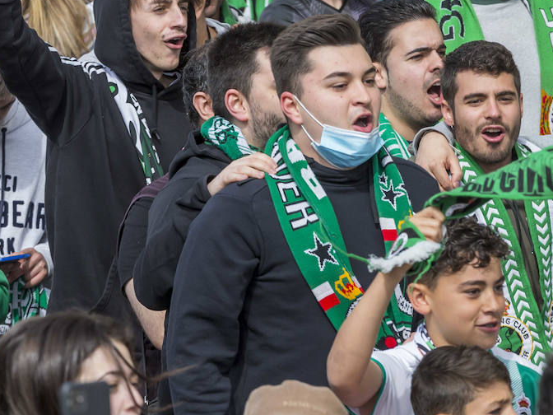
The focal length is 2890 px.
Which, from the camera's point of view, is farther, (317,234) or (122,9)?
(122,9)

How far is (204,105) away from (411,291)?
1.82 m

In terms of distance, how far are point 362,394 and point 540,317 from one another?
1.78m

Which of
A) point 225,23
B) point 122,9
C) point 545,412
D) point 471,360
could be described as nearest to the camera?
point 545,412

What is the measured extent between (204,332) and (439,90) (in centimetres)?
318

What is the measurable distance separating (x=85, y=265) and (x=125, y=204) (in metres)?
0.29

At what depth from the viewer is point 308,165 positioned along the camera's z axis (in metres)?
8.89

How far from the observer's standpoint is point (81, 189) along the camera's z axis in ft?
35.5

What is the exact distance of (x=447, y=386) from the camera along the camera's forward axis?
831 cm

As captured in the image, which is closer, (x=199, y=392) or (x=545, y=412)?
(x=545, y=412)

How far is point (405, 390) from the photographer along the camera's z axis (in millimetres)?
8620

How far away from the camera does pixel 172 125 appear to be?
11.5m

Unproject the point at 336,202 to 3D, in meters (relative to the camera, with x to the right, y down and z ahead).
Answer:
(0.19, -0.02, 8.94)

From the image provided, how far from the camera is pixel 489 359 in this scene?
8469 mm

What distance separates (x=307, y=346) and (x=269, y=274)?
0.80 ft

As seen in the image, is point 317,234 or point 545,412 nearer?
point 545,412

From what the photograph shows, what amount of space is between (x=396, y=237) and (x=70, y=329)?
7.54 feet

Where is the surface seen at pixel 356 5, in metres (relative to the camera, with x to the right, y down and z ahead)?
(0.41, -1.04, 14.87)

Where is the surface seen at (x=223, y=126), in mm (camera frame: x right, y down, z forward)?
(-181, -276, 9846)

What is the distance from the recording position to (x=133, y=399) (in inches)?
252

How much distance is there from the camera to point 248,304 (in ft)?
28.7

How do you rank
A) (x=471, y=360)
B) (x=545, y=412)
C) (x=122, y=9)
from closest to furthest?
(x=545, y=412), (x=471, y=360), (x=122, y=9)

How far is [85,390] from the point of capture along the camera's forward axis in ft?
17.1
